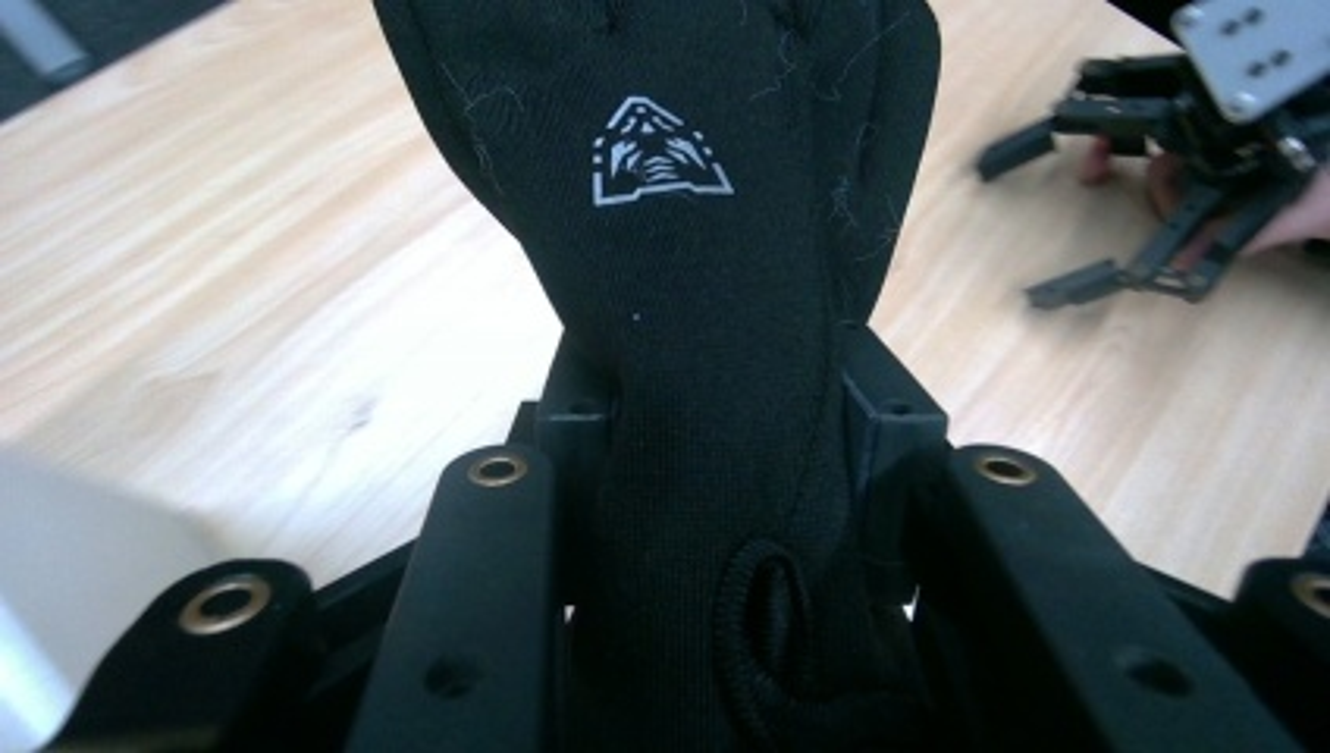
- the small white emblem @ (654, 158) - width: 1.5 cm
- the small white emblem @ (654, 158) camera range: 9.1 cm
